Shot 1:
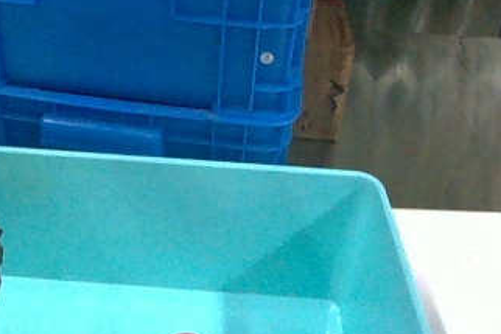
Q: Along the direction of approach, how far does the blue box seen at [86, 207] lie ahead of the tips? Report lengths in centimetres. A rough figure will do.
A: 22 centimetres
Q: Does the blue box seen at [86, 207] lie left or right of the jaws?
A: left
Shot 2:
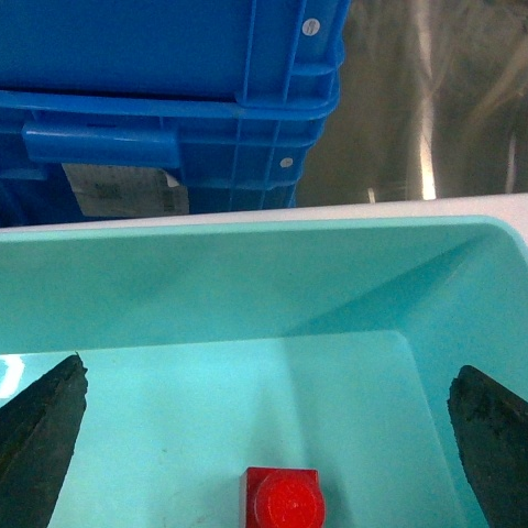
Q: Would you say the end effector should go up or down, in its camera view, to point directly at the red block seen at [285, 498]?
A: down
